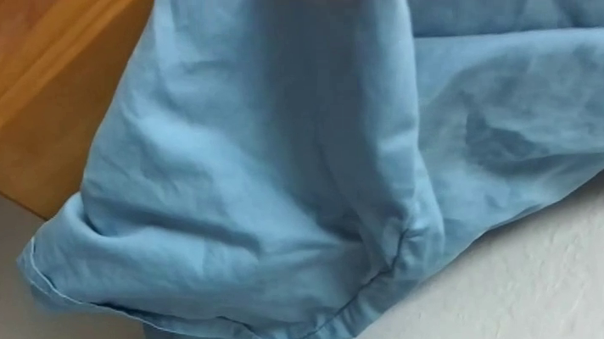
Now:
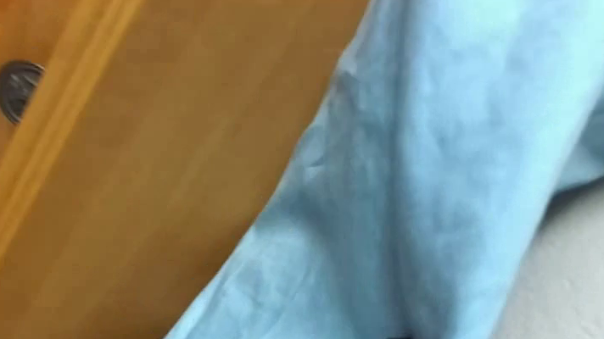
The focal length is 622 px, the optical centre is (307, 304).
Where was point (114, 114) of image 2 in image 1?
out of view
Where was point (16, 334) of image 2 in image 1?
[74, 131]
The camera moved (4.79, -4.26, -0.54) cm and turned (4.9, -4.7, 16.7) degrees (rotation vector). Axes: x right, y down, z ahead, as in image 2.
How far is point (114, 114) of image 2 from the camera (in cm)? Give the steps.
Same point in image 1: out of view, so can't triangulate
Depth ≈ 25.4 cm
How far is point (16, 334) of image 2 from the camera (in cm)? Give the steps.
Same point in image 1: (74, 131)
Lens distortion: small
With the camera's turn undone = (74, 131) rotated by (-4.9, 4.7, -16.7) degrees = (103, 254)
Shift in x = 103 - 16 = 87 px
Pixels from centre = 103 - 307 = -204 px
Depth = (focal length × move right - pixels from centre × move ahead) / shift = (622 × 4.79 - (-204) × (-0.54)) / 87 = (2979.38 - 110.16) / 87 = 2869.22 / 87 = 33.0 cm
